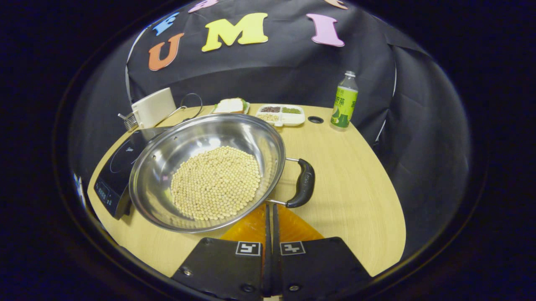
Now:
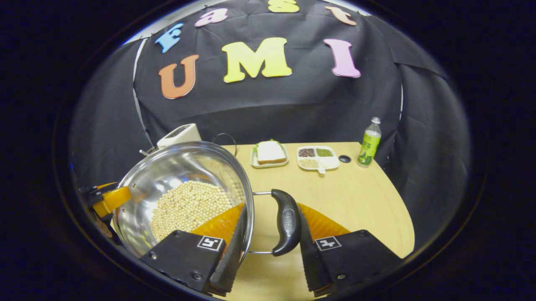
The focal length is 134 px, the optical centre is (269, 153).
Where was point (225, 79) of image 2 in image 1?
[203, 49]
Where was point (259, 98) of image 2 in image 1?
[233, 62]
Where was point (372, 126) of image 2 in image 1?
[346, 80]
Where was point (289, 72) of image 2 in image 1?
[265, 39]
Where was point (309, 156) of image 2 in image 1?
[271, 112]
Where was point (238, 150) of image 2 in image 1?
[203, 109]
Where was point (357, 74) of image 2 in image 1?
[341, 44]
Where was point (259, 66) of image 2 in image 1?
[236, 35]
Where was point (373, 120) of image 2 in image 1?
[347, 73]
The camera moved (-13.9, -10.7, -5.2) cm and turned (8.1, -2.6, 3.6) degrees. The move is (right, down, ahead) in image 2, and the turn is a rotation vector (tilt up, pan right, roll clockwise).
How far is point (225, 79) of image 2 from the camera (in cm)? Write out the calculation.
Same point in image 1: (203, 49)
Lens distortion: too large to triangulate
Depth by eye ≈ 60.5 cm
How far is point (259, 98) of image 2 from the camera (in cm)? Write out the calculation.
Same point in image 1: (233, 62)
Lens distortion: too large to triangulate
Depth by eye ≈ 65.9 cm
